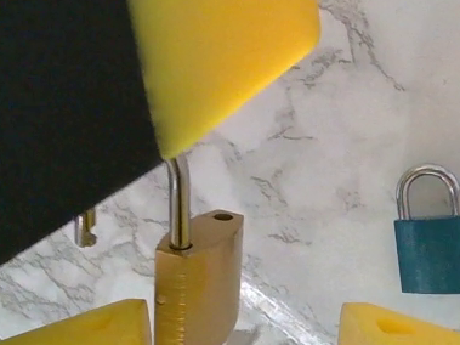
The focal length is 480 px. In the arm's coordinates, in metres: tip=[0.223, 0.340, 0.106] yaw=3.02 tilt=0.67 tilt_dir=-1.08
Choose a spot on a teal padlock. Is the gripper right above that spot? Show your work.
Teal padlock: at (437, 245)
Spot straight below the gripper: (349, 262)
Offset right in the picture ≈ 0.030 m
Offset up in the picture ≈ 0.009 m
Picture right, in the arm's axes = (cos(yaw), sin(yaw)) = (cos(3.02), sin(3.02)) = (-0.993, 0.121)
Picture up, in the arm's axes = (-sin(yaw), cos(yaw)) = (-0.121, -0.993)
Move = offset right * picture right + offset up * picture up = 0.030 * (-0.993, 0.121) + 0.009 * (-0.121, -0.993) = (-0.031, -0.005) m
Target = tip + move = (0.223, 0.340) + (-0.031, -0.005) = (0.192, 0.335) m
Distance to move = sqrt((-0.031)^2 + (-0.005)^2) = 0.031 m
Lined up (within 0.02 m)? 0.031 >= 0.02, so no
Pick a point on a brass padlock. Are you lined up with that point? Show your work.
Brass padlock: at (199, 253)
Spot straight below the gripper: (349, 262)
Offset right in the picture ≈ -0.005 m
Offset up in the picture ≈ 0.015 m
Picture right, in the arm's axes = (cos(yaw), sin(yaw)) = (cos(3.02), sin(3.02)) = (-0.993, 0.121)
Picture up, in the arm's axes = (-sin(yaw), cos(yaw)) = (-0.121, -0.993)
Move = offset right * picture right + offset up * picture up = -0.005 * (-0.993, 0.121) + 0.015 * (-0.121, -0.993) = (0.003, -0.015) m
Target = tip + move = (0.223, 0.340) + (0.003, -0.015) = (0.226, 0.325) m
Distance to move = sqrt(0.003^2 + (-0.015)^2) = 0.015 m
Lined up (within 0.02 m)? 0.015 < 0.02, so yes
